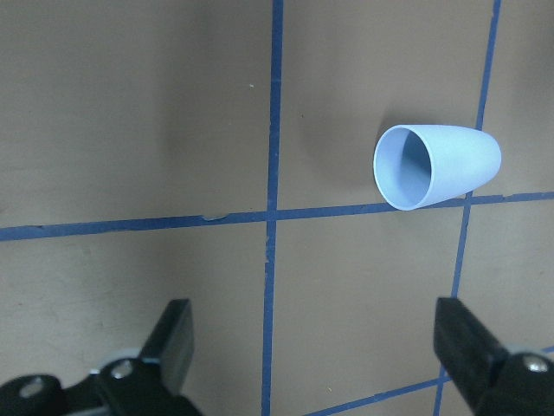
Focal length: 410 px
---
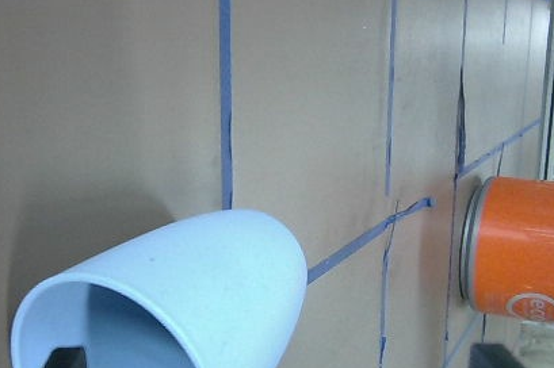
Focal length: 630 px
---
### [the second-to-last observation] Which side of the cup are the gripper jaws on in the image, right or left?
left

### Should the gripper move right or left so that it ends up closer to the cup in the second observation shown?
left

